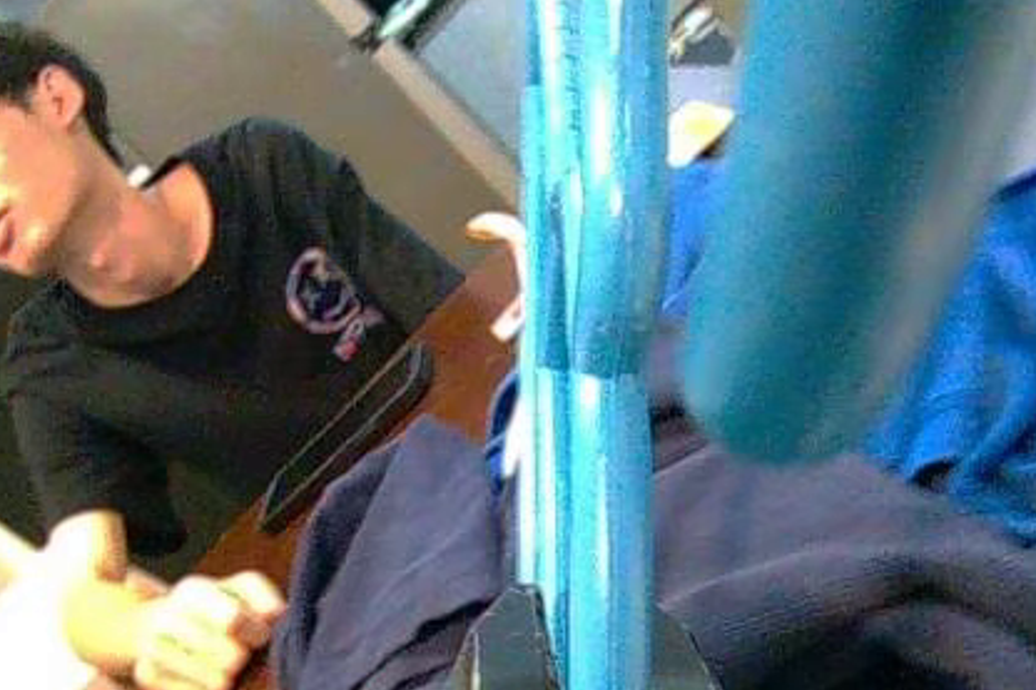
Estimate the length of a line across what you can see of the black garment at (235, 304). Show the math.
Physical size ≈ 40.4 cm
Edge pixels: (41, 499), (358, 182)
Size in pixels = √((358 - 41)² + (499 - 182)²) = 448 px
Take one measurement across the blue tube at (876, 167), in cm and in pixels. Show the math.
Physical size ≈ 1.7 cm
Edge pixels: (735, 138), (988, 190)
Size in pixels = √((988 - 735)² + (190 - 138)²) = 258 px
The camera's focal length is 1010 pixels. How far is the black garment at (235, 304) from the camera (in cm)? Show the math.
Distance from the camera = focal length · physical size / size in pixels = 1010 · 40.4 / 448 = 91.1 cm
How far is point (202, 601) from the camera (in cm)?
60.8
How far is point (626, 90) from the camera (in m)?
0.07
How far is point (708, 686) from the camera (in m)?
0.09
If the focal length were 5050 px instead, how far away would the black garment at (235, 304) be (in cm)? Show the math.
Distance from the camera = focal length · physical size / size in pixels = 5050 · 40.4 / 448 = 455.4 cm
